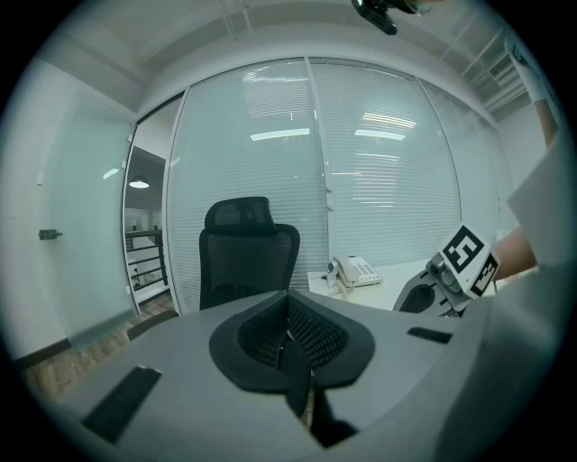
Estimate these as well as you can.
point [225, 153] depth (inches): 30
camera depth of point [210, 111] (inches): 30
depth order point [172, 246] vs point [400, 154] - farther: point [172, 246]
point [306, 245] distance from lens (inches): 29
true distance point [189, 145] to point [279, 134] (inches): 26
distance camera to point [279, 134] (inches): 28
